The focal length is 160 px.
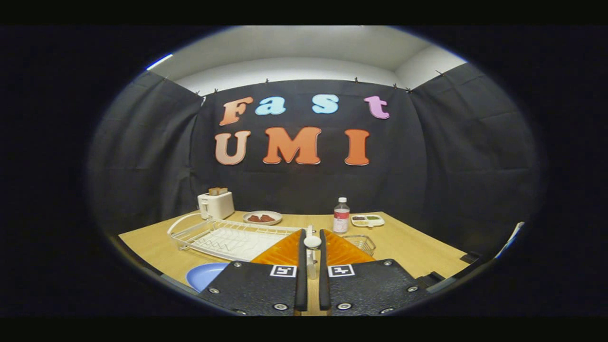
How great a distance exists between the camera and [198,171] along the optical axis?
2.901ft

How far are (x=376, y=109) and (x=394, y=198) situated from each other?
67.0 cm

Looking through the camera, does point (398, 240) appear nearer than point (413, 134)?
Yes

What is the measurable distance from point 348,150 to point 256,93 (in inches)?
29.85

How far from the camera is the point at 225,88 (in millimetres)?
923

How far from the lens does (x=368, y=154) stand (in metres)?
0.869

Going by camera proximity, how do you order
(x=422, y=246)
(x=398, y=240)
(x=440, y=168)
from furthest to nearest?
(x=440, y=168) > (x=398, y=240) > (x=422, y=246)

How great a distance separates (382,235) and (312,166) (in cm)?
55.9

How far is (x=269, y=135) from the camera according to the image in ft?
2.900

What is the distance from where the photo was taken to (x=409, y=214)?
2.833ft

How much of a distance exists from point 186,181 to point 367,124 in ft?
4.242

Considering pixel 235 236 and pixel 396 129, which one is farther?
pixel 396 129

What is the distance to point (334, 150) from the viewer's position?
0.874 m

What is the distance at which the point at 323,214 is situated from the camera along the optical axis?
0.891 m

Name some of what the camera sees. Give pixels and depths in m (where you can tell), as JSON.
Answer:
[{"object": "wire basket", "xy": [363, 243]}, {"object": "dish rack", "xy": [228, 235], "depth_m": 0.524}, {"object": "white spoon", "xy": [312, 243]}]

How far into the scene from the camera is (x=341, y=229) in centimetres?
57.1

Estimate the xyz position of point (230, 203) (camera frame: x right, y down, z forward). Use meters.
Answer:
(-0.433, 0.169, 0.793)

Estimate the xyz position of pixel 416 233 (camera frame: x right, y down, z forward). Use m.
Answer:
(0.471, 0.276, 0.502)
